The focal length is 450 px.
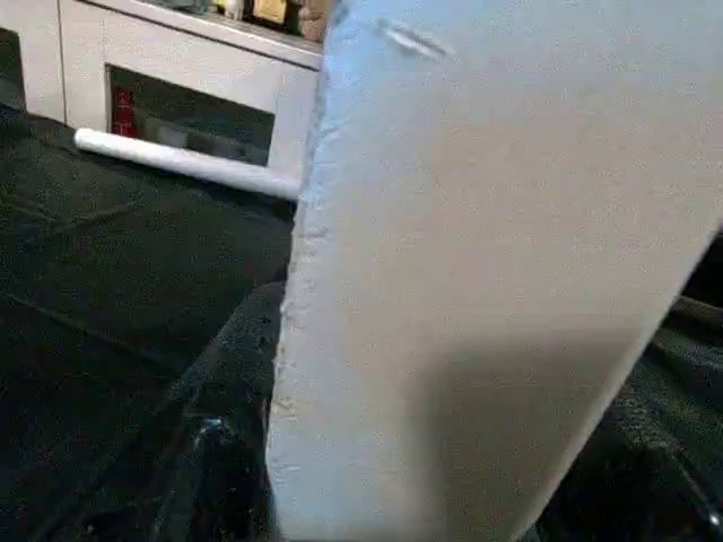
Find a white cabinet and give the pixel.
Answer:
[193,68]

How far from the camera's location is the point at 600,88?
0.156 feet

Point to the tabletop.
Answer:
(497, 260)
